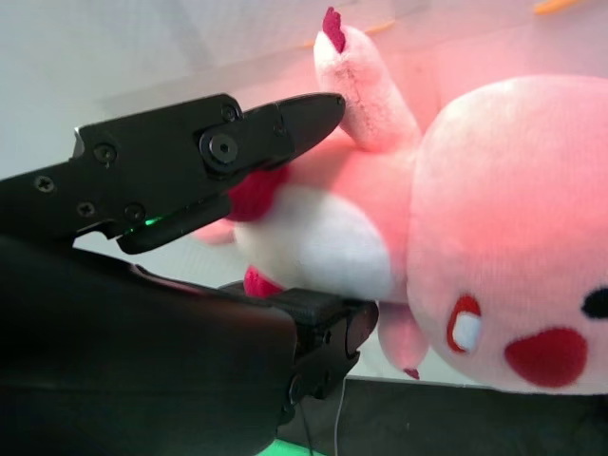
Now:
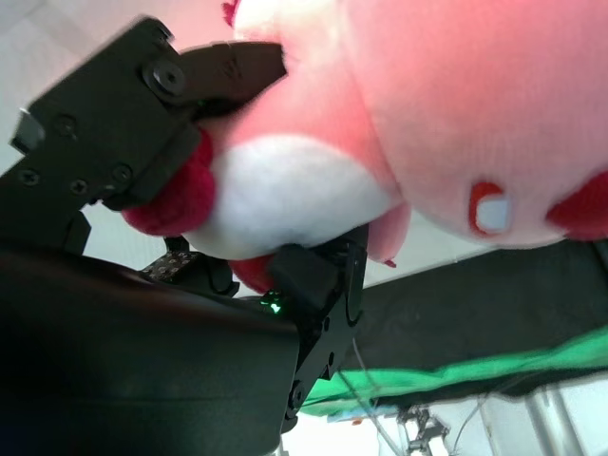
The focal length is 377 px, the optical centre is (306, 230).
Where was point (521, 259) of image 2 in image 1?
[528, 407]
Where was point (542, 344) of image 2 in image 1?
out of view
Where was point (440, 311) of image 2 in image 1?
[431, 428]
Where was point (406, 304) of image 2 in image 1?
[399, 408]
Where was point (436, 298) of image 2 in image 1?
[431, 414]
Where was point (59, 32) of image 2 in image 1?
hidden
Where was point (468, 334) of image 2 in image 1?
out of view
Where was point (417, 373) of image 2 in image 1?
out of view
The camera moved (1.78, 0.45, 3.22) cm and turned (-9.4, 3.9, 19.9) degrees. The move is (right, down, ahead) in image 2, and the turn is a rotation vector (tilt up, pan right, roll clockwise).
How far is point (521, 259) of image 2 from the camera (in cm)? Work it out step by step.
Match in image 1: (528, 407)
Lens distortion: small
Corrected for the turn = (528, 407) rotated by (9.4, -3.9, -19.9) degrees = (519, 259)
Disparity in x = 519 - 521 = -2 px, too small to triangulate
Depth ≈ 64.1 cm
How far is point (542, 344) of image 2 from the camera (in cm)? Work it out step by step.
Match in image 1: out of view, so can't triangulate
Depth ≈ 60.3 cm
